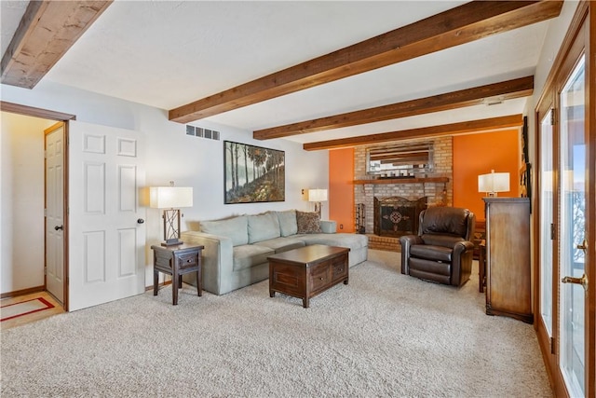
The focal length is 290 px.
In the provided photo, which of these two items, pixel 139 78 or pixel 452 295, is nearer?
pixel 139 78

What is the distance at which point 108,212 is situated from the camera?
3377mm

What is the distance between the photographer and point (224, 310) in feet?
10.1

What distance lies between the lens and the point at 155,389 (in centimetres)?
186

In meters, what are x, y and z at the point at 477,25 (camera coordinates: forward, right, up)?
(1.85, 1.13, 1.09)

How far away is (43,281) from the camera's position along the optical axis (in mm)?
3809

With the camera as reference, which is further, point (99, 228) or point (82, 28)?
point (99, 228)

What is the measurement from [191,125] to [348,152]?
13.2 feet

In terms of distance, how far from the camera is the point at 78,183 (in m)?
3.15

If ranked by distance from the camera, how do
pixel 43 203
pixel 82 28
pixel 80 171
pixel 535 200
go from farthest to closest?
pixel 43 203, pixel 80 171, pixel 535 200, pixel 82 28

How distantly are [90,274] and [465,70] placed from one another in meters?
4.45

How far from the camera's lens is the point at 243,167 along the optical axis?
5199 mm

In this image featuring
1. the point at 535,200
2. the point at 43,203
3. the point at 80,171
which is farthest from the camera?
the point at 43,203

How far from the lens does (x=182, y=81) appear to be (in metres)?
3.05

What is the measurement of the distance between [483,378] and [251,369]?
61.5 inches

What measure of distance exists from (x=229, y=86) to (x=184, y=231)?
219cm

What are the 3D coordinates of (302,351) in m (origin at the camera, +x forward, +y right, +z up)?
(2.28, 0.03, -1.19)

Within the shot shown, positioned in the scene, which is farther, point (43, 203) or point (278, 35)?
point (43, 203)

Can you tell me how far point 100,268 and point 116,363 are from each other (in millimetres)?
1567

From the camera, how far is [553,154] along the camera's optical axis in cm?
198

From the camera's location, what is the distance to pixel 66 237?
3125 mm

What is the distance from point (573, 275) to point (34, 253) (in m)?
5.31

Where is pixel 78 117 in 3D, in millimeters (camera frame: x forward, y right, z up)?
(3281, -2453, 906)
